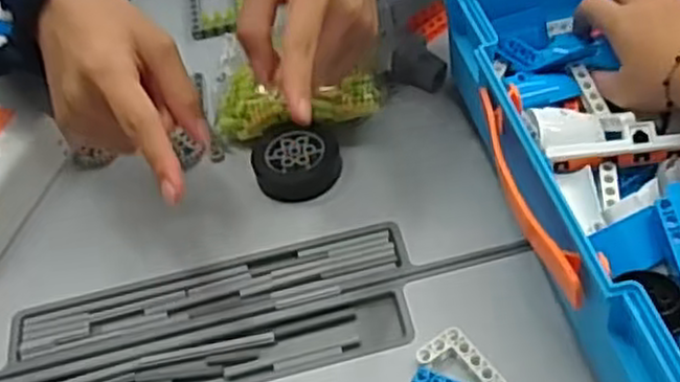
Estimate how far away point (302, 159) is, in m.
0.539
